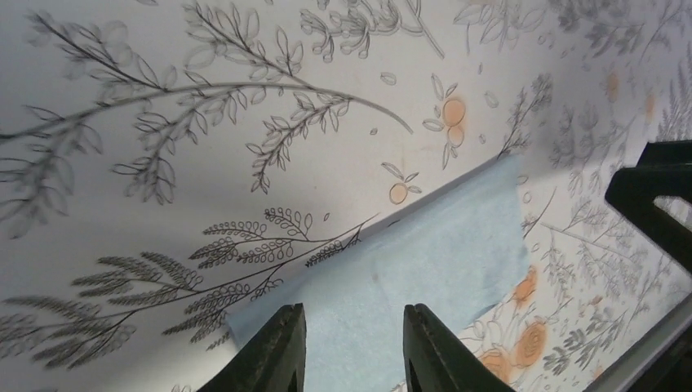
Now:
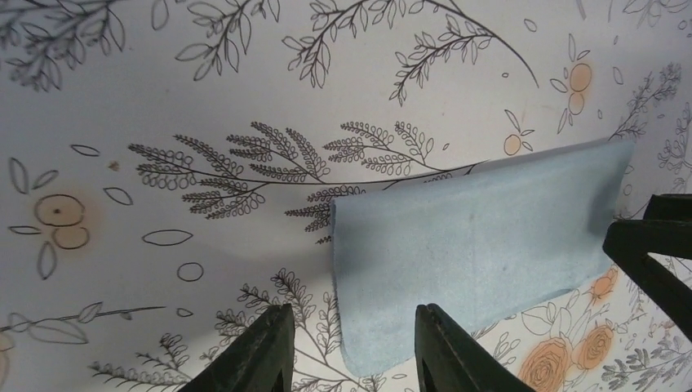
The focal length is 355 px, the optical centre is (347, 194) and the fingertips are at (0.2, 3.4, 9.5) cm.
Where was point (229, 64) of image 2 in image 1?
[54, 210]
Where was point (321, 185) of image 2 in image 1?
[197, 295]
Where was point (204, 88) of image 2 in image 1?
[28, 242]
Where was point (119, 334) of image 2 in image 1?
out of view
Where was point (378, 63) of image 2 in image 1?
[229, 160]
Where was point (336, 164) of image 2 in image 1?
[209, 270]
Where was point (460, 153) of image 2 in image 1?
[344, 218]
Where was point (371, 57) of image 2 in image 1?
[220, 157]
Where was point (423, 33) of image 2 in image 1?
[272, 118]
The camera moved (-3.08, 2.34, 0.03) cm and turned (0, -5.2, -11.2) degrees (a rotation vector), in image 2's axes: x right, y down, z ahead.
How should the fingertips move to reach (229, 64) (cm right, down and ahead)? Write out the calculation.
Same point in image 1: (54, 210)
Lens distortion: small
Without the rotation = (54, 210) rotated by (0, 5.2, 11.2) degrees = (107, 159)
Parallax in x = 107 - 229 = -122 px
Pixels from centre = 107 - 347 = -240 px
Depth = (focal length × move right - pixels from centre × move ahead) / parallax = (355 × (-3.08) - (-240) × 0.03) / (-122) = (-1093.4 - (-7.2)) / (-122) = -1086.2 / (-122) = 8.9 cm
Right of the camera = (x - centre x) × depth / focal length = (229 - 347) × 8.9 / 355 = -3.0 cm
Down from the camera = (y - centre y) × depth / focal length = (64 - 194) × 8.9 / 355 = -3.3 cm
From the fingertips = (right, down, depth) - fingertips = (-3.0, -3.3, 8.9) - (0.2, 3.4, 9.5) = (-3.2, -6.7, -0.6) cm
If I closed now, would that point be between the fingertips? no
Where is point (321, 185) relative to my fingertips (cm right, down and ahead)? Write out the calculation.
Same point in image 1: (197, 295)
Lens distortion: small
Without the rotation = (197, 295) rotated by (0, 5.2, 11.2) degrees = (218, 265)
Parallax in x = 218 - 321 = -103 px
Pixels from centre = 218 - 347 = -129 px
Depth = (focal length × move right - pixels from centre × move ahead) / parallax = (355 × (-3.08) - (-129) × 0.03) / (-103) = (-1093.4 - (-3.87)) / (-103) = -1089.53 / (-103) = 10.6 cm
Right of the camera = (x - centre x) × depth / focal length = (321 - 347) × 10.6 / 355 = -0.8 cm
Down from the camera = (y - centre y) × depth / focal length = (185 - 194) × 10.6 / 355 = -0.3 cm
From the fingertips = (right, down, depth) - fingertips = (-0.8, -0.3, 10.6) - (0.2, 3.4, 9.5) = (-1.0, -3.7, 1.1) cm
If I closed now, would that point be between the fingertips? no
